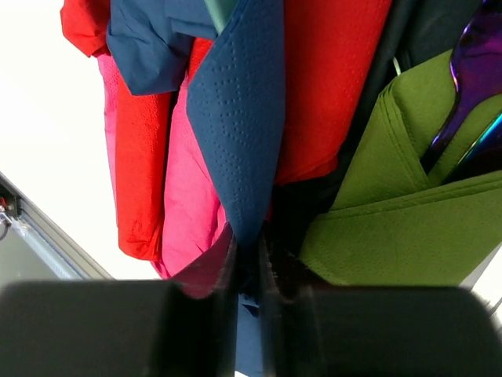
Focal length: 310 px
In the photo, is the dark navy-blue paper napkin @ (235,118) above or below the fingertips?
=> above
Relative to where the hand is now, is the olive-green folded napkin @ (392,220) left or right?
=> right
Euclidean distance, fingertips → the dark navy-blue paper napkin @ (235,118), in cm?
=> 7.0 cm
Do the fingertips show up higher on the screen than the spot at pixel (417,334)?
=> yes
